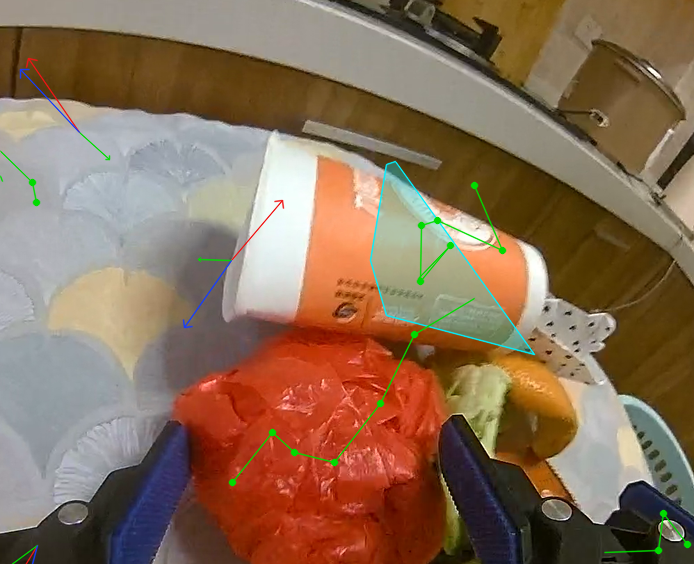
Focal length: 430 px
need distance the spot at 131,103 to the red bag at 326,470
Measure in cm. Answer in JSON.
{"value_cm": 28.7}
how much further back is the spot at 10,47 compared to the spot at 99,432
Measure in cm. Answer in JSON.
{"value_cm": 7.4}
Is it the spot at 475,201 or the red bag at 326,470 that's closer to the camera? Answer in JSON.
{"value": "red bag at 326,470"}
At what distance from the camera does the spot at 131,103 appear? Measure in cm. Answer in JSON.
{"value_cm": 26.4}
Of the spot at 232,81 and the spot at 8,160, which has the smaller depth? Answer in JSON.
{"value": "spot at 8,160"}
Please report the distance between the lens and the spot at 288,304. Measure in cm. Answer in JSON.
{"value_cm": 12.0}
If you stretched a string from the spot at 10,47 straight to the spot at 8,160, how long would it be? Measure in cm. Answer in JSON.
{"value_cm": 11.4}
